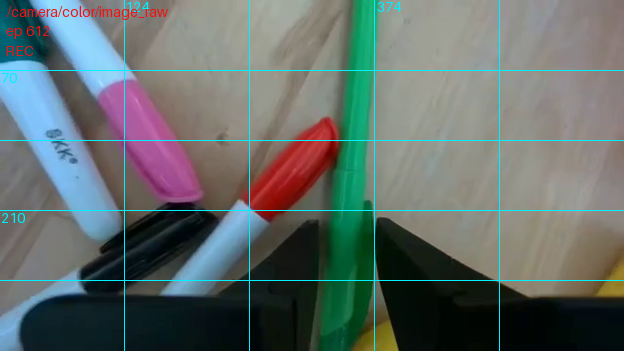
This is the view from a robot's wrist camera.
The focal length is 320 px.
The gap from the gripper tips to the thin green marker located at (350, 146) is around 2.9 cm.
